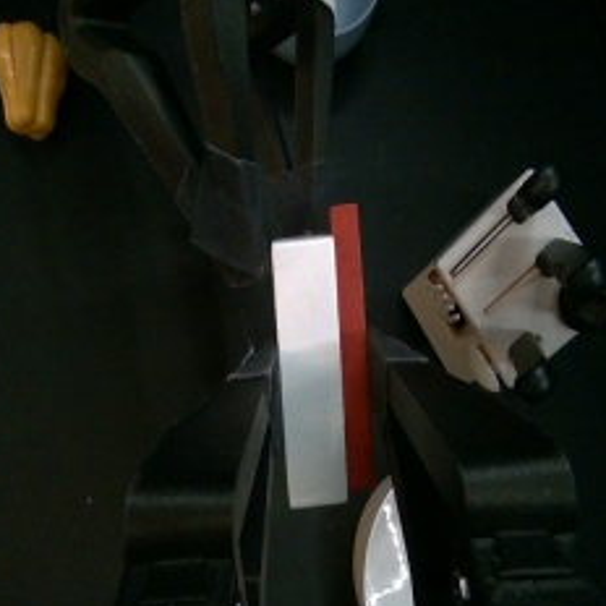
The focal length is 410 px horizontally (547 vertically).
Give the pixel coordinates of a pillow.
Pillow not found
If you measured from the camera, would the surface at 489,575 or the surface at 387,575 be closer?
The surface at 489,575
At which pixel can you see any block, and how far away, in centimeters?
309,366, 12.8 cm
